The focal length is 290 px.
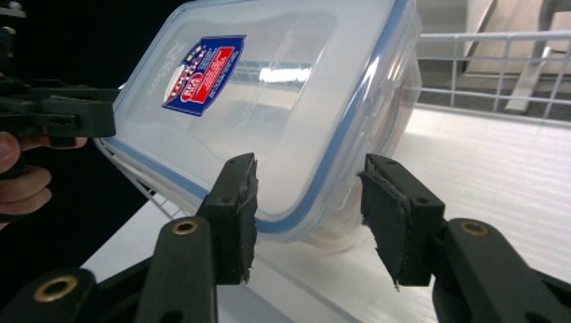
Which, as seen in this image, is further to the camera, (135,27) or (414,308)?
(135,27)

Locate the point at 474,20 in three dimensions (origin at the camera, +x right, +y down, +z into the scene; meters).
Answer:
(0.960, -0.711, 1.469)

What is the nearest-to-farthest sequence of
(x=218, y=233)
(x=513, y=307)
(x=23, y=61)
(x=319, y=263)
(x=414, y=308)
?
(x=513, y=307) → (x=218, y=233) → (x=414, y=308) → (x=319, y=263) → (x=23, y=61)

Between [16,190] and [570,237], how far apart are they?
0.50m

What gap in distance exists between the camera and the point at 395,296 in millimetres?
298

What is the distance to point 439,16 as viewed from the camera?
142.7 centimetres

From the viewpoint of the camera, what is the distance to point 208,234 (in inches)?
2.43

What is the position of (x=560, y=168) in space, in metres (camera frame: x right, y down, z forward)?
(0.327, 0.009, 0.345)

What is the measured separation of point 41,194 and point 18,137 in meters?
0.06

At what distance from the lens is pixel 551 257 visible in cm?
28.7

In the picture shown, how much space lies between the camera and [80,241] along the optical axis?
3.103 ft

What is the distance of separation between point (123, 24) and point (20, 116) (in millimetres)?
997

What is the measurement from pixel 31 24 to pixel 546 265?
1.22 meters

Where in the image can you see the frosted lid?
[283, 86]

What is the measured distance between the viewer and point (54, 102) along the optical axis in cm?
19.0

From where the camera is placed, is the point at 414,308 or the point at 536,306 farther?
the point at 414,308

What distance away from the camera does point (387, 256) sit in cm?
8.4

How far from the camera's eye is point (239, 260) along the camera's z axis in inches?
2.93
